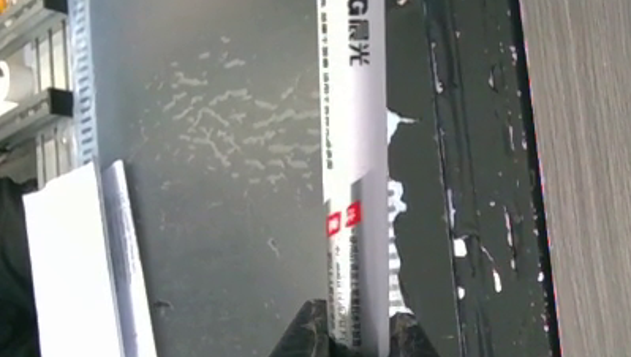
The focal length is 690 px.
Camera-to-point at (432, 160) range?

approximately 456 millimeters

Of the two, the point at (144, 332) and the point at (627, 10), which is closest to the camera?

the point at (627, 10)

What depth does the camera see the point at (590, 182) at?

approximately 386 millimeters

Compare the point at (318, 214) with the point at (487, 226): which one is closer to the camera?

the point at (487, 226)

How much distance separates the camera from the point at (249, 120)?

approximately 579 millimeters

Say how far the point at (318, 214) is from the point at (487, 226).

approximately 141 millimeters

